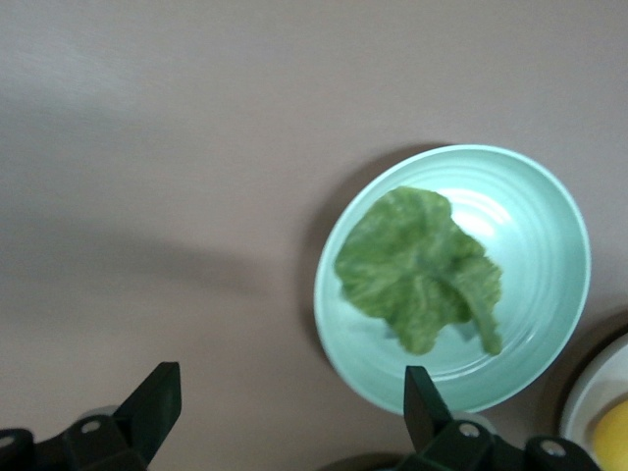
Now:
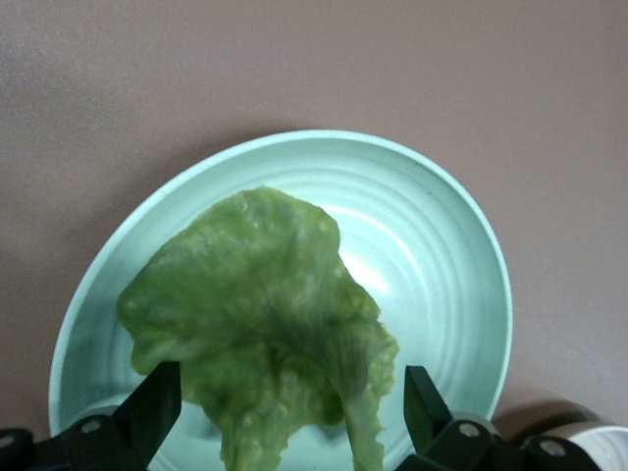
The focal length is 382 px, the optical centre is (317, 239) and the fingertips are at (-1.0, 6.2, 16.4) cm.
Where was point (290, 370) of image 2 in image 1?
[433, 290]
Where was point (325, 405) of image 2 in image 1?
[458, 310]
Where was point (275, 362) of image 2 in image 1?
[424, 287]
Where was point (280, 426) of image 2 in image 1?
[432, 323]
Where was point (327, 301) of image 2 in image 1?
[449, 248]
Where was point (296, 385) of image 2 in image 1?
[439, 298]
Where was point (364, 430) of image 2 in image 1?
[485, 323]
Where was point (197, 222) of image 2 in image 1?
[366, 214]
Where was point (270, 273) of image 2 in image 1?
[413, 236]
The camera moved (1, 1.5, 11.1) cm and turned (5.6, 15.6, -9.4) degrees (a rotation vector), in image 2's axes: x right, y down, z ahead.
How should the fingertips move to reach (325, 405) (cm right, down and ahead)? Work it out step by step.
In image 1: (458, 310)
Lens distortion: small
Corrected for the turn = (458, 310) rotated by (-5.6, -15.6, 9.4) degrees = (335, 358)
Shift in y = 358 - 405 = -47 px
Pixels from centre = 358 - 239 = 119 px
Depth = (focal length * move down - pixels from centre * move ahead) / shift = (382 * 1.5 - 119 * 11.1) / (-47) = (573 - 1320.9) / (-47) = -747.9 / (-47) = 15.9 cm
Right of the camera = (x - centre x) * depth / focal length = (325 - 317) * 15.9 / 382 = 0.3 cm
Down from the camera = (y - centre y) * depth / focal length = (405 - 239) * 15.9 / 382 = 6.9 cm
Offset = (right, down, depth) - fingertips = (0.3, 6.9, 15.9) - (-1.0, 6.2, 16.4) = (1.3, 0.7, -0.5) cm
Is that point where the fingertips would close? yes
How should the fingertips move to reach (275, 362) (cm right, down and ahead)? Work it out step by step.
In image 1: (424, 287)
Lens distortion: small
Corrected for the turn = (424, 287) rotated by (-5.6, -15.6, 9.4) degrees = (307, 331)
Shift in x = 307 - 275 = 32 px
Pixels from centre = 307 - 317 = -10 px
Depth = (focal length * move right - pixels from centre * move ahead) / shift = (382 * 1 - (-10) * 11.1) / 32 = (382 - (-111)) / 32 = 493 / 32 = 15.4 cm
Right of the camera = (x - centre x) * depth / focal length = (275 - 317) * 15.4 / 382 = -1.7 cm
Down from the camera = (y - centre y) * depth / focal length = (362 - 239) * 15.4 / 382 = 5.0 cm
Offset = (right, down, depth) - fingertips = (-1.7, 5.0, 15.4) - (-1.0, 6.2, 16.4) = (-0.7, -1.2, -1.0) cm
Is that point where the fingertips would close? maybe
